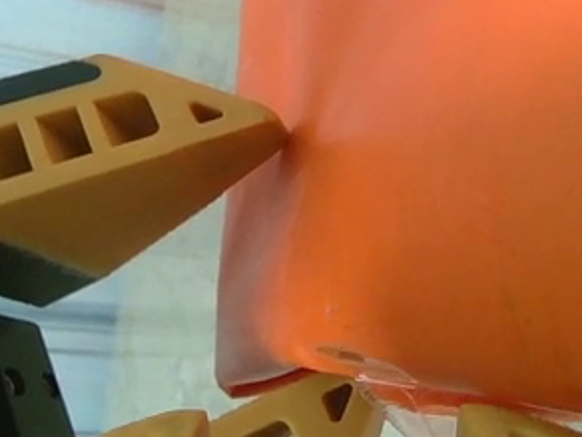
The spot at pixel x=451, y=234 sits 3.5 in from the camera.
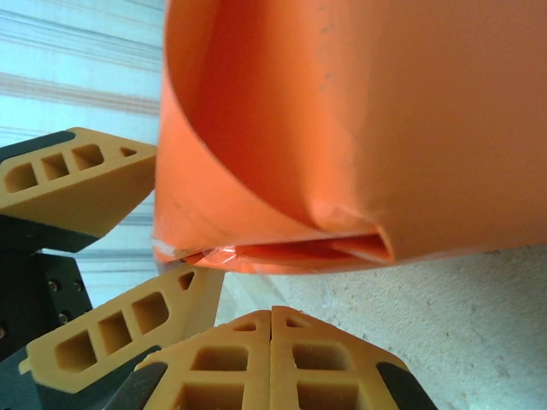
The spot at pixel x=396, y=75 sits 1.5 in from the camera.
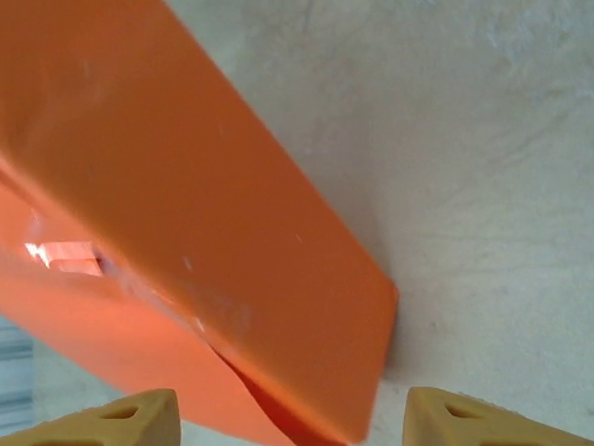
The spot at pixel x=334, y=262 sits 7.0 in from the camera.
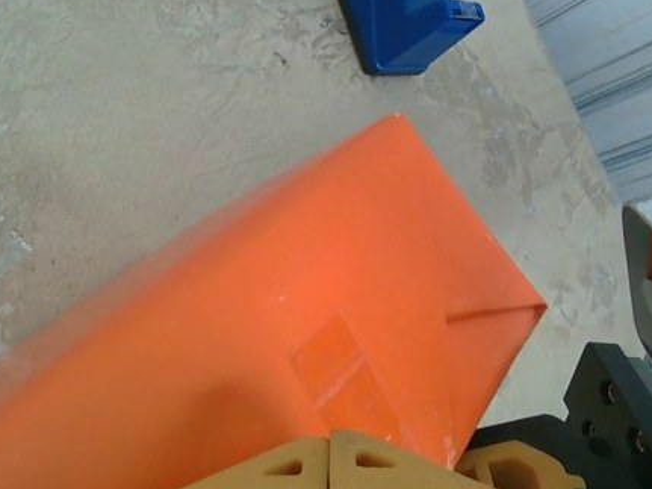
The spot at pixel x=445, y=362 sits 5.1 in from the camera.
